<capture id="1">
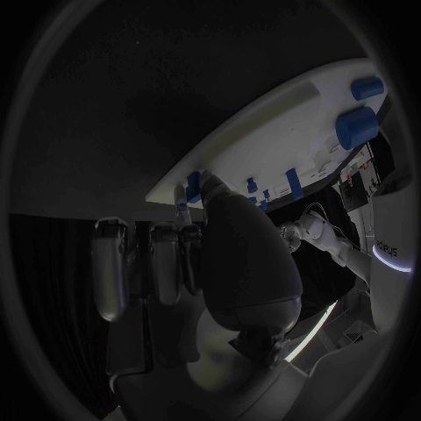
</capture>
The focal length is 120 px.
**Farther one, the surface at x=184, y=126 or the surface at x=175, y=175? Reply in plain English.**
Of the pair the surface at x=184, y=126 and the surface at x=175, y=175, the one farther out is the surface at x=175, y=175.

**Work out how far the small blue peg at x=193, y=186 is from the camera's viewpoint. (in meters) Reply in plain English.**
Along the camera's viewing axis, the small blue peg at x=193, y=186 is 0.131 meters out.

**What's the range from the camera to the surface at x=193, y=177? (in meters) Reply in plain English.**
In camera coordinates, the surface at x=193, y=177 has a depth of 0.133 meters.

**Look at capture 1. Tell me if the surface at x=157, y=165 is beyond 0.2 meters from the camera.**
No

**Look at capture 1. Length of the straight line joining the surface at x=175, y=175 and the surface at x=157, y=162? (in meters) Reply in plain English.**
A string stretched from the surface at x=175, y=175 to the surface at x=157, y=162 would measure 0.024 meters.

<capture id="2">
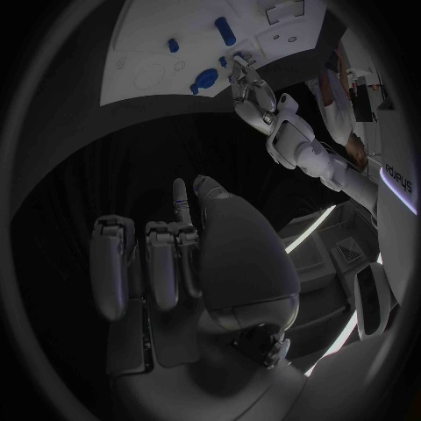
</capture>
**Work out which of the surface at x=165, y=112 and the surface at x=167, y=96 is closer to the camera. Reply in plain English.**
For the surface at x=165, y=112 versus the surface at x=167, y=96, closer to the camera is the surface at x=167, y=96.

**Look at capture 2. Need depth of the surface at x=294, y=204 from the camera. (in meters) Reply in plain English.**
From the lens, the surface at x=294, y=204 is about 1.147 meters away.

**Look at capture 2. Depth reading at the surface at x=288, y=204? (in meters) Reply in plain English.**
The z-distance from the camera to the surface at x=288, y=204 is 1.143 meters.

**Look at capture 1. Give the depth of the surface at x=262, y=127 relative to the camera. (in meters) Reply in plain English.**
Looking through the camera, the surface at x=262, y=127 is about 0.078 meters away.

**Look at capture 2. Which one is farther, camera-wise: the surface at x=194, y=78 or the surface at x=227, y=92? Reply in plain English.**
Of the two, the surface at x=194, y=78 and the surface at x=227, y=92, the farther is the surface at x=227, y=92.

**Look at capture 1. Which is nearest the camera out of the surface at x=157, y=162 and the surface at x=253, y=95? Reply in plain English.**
From the camera's viewpoint, the closer of the surface at x=157, y=162 and the surface at x=253, y=95 is the surface at x=253, y=95.

